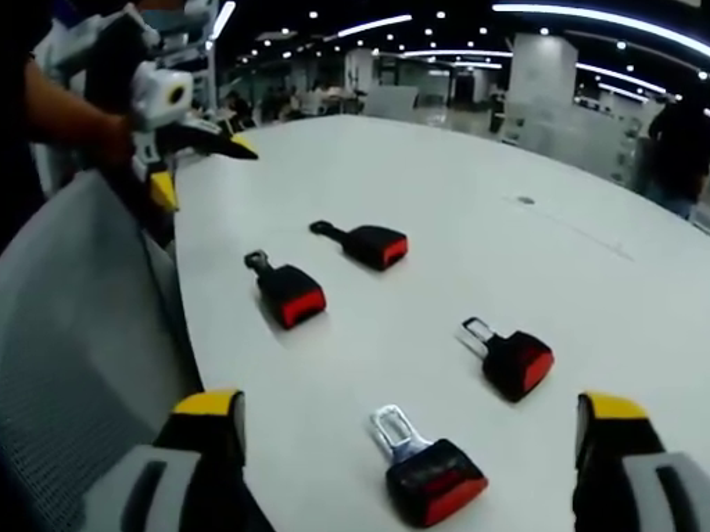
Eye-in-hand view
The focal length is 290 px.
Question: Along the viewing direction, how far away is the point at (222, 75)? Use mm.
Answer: 4755 millimetres

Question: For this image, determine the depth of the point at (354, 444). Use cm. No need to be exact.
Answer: 18 centimetres

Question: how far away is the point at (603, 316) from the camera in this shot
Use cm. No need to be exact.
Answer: 25 centimetres

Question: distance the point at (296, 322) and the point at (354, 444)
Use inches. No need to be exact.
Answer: 5 inches

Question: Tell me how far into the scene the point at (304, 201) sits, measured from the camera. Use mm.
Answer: 526 millimetres

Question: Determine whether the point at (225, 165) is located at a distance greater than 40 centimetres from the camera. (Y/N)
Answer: Y

